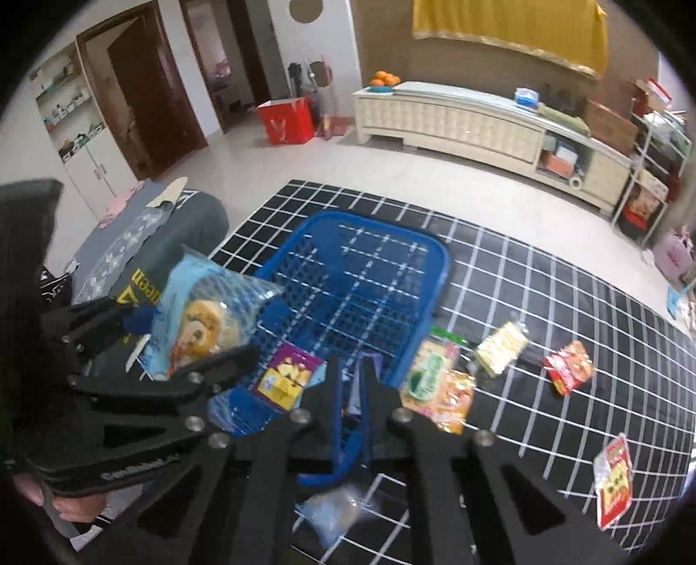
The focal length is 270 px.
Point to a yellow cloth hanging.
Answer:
(509, 31)

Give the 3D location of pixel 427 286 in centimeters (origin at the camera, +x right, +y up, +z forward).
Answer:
(9.2, 1.1, 30.4)

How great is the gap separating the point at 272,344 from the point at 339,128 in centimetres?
198.3

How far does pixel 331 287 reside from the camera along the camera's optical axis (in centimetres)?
39.7

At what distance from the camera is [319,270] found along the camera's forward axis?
1.193ft

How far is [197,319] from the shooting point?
0.13 meters

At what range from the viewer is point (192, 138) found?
7.293ft

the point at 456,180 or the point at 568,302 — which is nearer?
the point at 568,302

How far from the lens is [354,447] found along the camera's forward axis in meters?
0.17

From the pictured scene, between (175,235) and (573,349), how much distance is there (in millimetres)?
940

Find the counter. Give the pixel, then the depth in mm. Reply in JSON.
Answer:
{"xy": [565, 313], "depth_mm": 320}

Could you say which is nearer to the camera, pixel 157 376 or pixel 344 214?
pixel 157 376

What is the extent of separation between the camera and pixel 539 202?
43.12 inches

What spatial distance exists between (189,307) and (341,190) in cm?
49.2

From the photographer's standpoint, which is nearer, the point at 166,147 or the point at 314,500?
the point at 314,500

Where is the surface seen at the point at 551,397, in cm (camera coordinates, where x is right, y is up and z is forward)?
(27.1, -13.6, 25.9)

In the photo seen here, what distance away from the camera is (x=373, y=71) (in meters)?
1.41

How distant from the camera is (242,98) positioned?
282.7 cm

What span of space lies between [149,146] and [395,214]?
366.1cm
